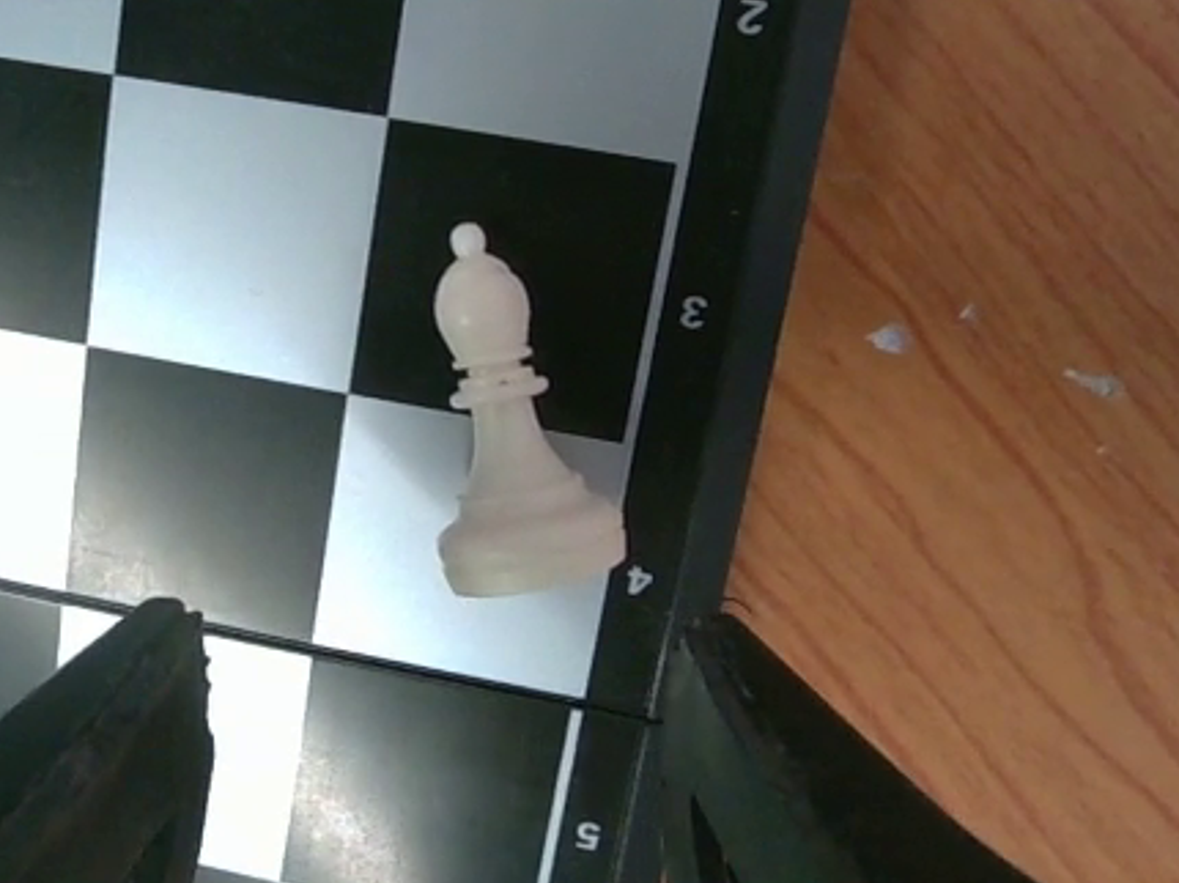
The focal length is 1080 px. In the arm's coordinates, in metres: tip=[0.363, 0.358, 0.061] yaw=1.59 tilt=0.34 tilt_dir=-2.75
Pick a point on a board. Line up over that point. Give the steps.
Board: pixel (64, 15)
Where the gripper would land: (466, 595)
Gap right in the picture ≈ -0.047 m
Gap up in the picture ≈ 0.061 m
Picture right, in the arm's axes = (cos(yaw), sin(yaw)) = (cos(1.59), sin(1.59)) = (-0.019, 1.000)
Picture up, in the arm's axes = (-sin(yaw), cos(yaw)) = (-1.000, -0.019)
Move = gap right × picture right + gap up × picture up = -0.047 × (-0.019, 1.000) + 0.061 × (-1.000, -0.019) = (-0.060, -0.048) m
Target = tip + move = (0.363, 0.358) + (-0.060, -0.048) = (0.303, 0.310) m
Length of the move = √((-0.060)² + (-0.048)²) = 0.077 m
Lined up before the move (within 0.02 m)? 0.077 ≥ 0.02, so no
